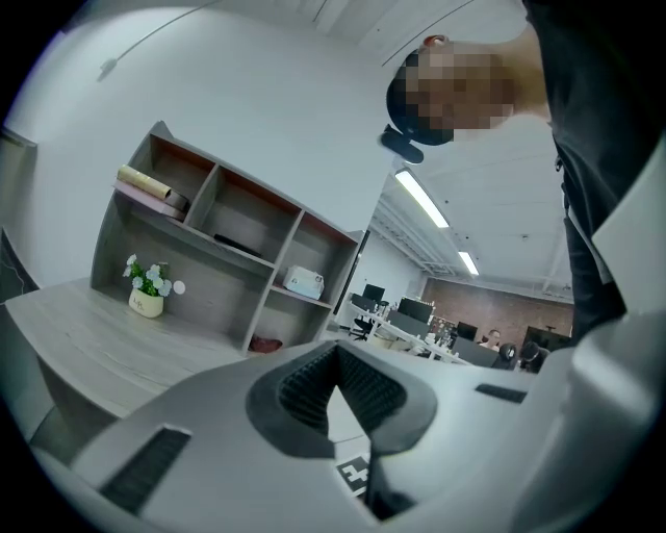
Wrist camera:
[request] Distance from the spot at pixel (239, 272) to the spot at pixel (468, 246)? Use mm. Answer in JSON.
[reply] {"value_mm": 4132}
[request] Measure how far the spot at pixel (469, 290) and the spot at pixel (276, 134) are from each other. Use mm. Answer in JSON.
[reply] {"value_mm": 5785}
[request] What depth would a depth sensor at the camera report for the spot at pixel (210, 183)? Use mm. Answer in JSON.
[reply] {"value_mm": 366}
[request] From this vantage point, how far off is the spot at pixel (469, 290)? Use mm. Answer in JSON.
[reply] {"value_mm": 3957}
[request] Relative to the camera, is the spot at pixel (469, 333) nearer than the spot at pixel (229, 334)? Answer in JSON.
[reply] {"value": false}
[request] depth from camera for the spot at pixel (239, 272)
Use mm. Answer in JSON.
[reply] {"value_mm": 527}
